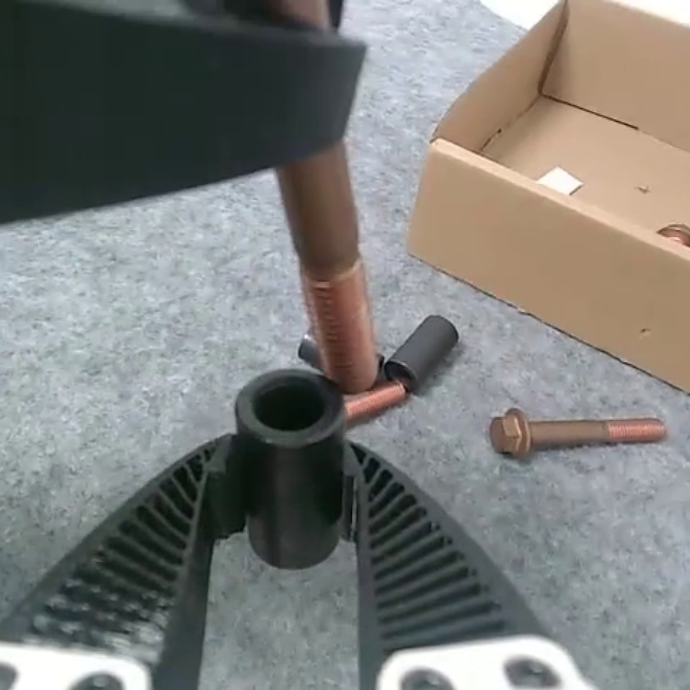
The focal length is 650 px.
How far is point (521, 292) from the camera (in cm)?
30.9
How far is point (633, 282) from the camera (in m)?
0.268
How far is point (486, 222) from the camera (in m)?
0.294
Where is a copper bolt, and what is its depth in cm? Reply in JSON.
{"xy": [518, 437], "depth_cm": 26.0}
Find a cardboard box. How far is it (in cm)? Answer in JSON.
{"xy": [623, 99], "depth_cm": 40.2}
